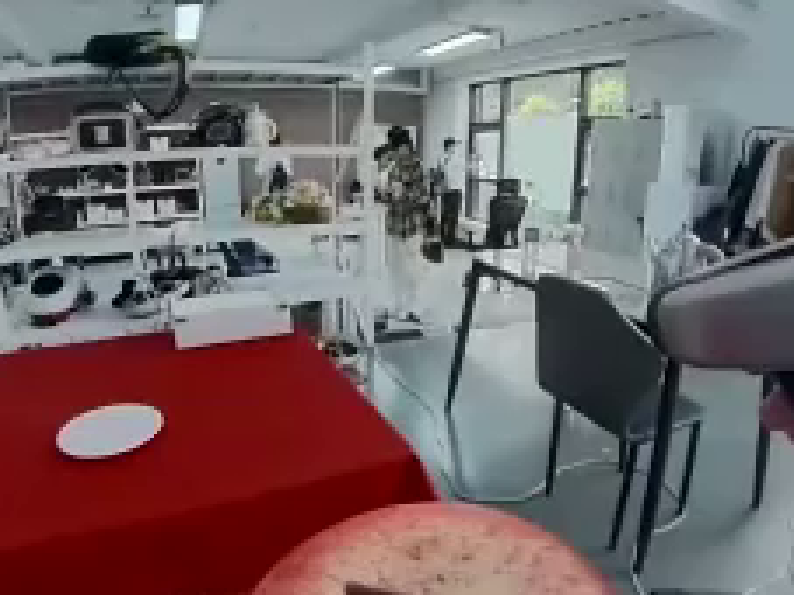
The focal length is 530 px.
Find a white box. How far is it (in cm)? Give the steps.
Position in the image: (197, 316)
Edge pixels: (171, 324), (286, 309)
Size in the image = √((286 − 171)² + (324 − 309)²) = 116 px
Real size ≈ 23.9 cm
Depth = focal length × real size / size in the image = 530 × 23.9 / 116 = 109.2 cm
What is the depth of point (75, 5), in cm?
360.9
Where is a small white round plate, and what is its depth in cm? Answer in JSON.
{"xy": [103, 435], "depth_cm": 69.9}
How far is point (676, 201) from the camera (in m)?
4.176
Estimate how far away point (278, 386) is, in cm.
89.1
